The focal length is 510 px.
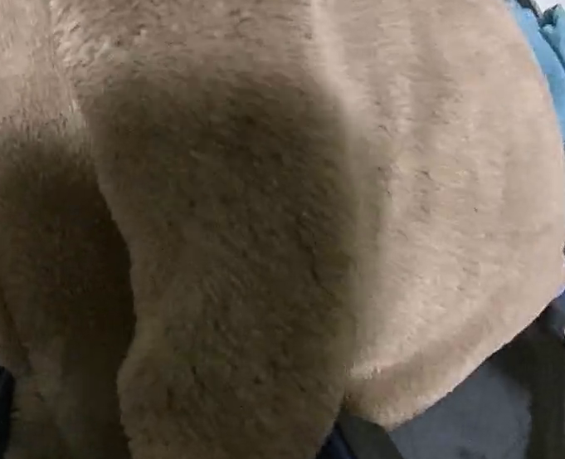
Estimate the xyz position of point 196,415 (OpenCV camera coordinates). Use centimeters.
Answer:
(-1.4, 3.2, 8.2)

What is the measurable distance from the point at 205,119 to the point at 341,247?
1.19 inches

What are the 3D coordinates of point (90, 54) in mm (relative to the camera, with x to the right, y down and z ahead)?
(-31, -30, 77)

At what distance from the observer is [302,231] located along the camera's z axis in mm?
82

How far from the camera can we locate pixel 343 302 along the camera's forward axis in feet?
0.278

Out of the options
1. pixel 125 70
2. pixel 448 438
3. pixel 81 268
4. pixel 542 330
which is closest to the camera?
pixel 125 70

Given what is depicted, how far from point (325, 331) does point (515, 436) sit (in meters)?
0.242

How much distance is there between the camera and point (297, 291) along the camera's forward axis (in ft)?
0.270

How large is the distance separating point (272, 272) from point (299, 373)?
1.8cm

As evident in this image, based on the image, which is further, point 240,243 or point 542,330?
point 542,330

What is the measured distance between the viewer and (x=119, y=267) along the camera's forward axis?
101mm

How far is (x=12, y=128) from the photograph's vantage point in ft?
0.294

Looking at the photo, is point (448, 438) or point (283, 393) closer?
point (283, 393)

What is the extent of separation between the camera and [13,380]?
9.4 cm

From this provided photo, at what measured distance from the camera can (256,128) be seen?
8.0 cm

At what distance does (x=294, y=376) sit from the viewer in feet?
0.275
